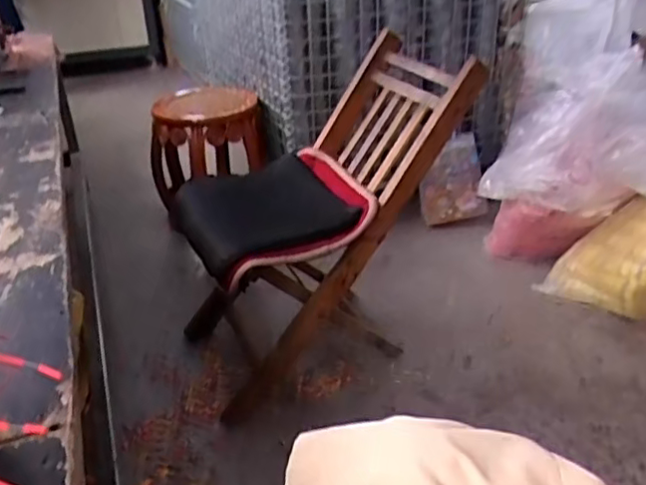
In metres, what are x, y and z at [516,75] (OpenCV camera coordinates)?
(0.540, -0.466, 1.782)

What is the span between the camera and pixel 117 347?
1.448 meters

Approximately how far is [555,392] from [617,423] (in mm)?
122

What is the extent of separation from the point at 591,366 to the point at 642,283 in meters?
0.211

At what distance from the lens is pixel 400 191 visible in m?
1.150

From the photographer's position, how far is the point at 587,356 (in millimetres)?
1391

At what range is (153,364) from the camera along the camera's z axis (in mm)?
1358

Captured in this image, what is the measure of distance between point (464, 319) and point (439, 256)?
0.209 metres

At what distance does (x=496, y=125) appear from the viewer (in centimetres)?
182.4

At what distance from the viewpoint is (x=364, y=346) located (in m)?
1.317

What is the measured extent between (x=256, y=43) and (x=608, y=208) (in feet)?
3.177

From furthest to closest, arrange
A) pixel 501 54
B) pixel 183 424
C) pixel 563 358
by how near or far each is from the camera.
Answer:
1. pixel 501 54
2. pixel 563 358
3. pixel 183 424

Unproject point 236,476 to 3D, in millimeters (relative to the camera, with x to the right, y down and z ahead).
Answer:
(-151, 409, 1106)

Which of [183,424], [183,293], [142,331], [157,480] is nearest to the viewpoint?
[157,480]

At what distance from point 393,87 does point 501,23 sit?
0.591 meters

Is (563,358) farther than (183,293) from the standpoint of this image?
No

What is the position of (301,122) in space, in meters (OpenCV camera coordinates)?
(-0.054, -0.303, 1.597)

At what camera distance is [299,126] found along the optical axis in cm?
160.4

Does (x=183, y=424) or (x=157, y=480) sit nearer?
(x=157, y=480)

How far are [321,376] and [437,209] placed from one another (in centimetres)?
66.2

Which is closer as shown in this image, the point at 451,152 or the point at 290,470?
the point at 290,470

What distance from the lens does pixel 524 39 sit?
5.774ft

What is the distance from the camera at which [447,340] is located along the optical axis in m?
1.427
